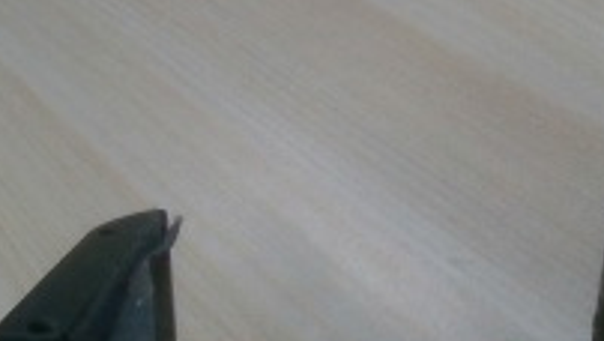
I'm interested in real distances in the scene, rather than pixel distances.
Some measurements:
Pixel x=282, y=309 is how far from pixel x=464, y=148? A rough figure will do. Don't use digits. six centimetres
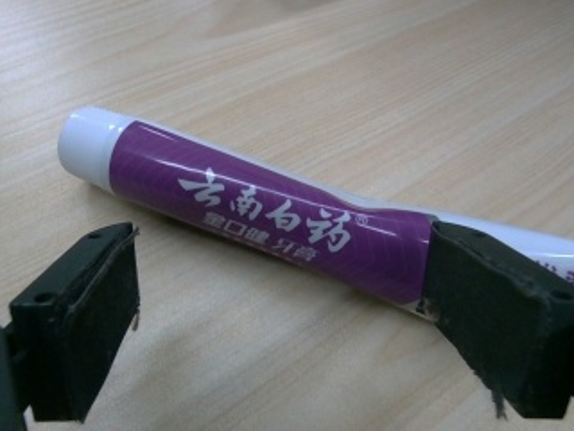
Pixel x=0, y=193 is how far from pixel x=278, y=124? A rough figure will do. Don't use digits. twelve centimetres
